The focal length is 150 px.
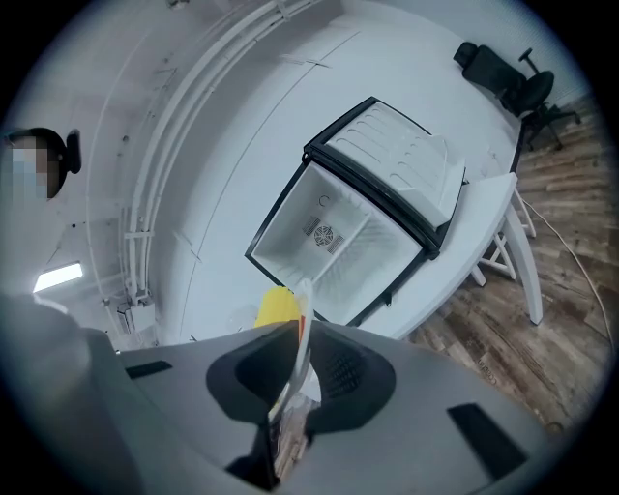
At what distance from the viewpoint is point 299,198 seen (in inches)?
19.59

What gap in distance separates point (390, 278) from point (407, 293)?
0.065 metres

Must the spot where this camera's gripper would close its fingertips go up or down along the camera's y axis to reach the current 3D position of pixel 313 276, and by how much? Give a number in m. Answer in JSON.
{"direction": "down", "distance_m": 0.080}

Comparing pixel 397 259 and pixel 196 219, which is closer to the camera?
pixel 397 259

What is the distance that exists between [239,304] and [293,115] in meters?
1.862

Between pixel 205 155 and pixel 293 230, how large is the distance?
60.98 inches

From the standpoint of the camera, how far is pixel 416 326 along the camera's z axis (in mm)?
282

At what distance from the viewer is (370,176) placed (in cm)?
32.4

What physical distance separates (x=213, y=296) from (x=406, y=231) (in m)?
1.889

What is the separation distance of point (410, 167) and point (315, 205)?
380 mm

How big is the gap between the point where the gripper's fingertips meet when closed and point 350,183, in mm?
386

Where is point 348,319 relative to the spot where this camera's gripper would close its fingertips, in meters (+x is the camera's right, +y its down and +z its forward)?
(0.150, 0.187, 0.341)

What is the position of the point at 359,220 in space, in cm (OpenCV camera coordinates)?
(22.1, -11.0, 57.9)

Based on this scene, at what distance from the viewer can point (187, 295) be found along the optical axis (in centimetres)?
168.4

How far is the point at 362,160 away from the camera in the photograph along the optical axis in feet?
1.117

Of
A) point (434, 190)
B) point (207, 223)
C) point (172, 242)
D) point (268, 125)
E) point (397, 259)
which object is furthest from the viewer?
point (172, 242)

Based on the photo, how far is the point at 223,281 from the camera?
1.426 meters

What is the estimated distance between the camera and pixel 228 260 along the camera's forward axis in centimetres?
137.2

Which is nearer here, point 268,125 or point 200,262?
point 268,125

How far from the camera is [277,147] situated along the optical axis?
108.7 centimetres

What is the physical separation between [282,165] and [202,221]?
3.509 feet

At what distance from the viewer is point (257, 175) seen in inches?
46.01

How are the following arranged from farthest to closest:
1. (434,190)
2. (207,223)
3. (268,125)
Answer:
(207,223)
(268,125)
(434,190)

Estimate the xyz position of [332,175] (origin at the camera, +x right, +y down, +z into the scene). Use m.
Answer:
(0.075, -0.205, 0.389)

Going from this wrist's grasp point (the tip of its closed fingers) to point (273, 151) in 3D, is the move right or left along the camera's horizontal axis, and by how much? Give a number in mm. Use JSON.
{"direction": "left", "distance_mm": 269}

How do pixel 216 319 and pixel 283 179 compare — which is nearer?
pixel 283 179

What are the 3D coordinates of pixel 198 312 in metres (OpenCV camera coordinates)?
(-1.470, 0.900, 1.656)
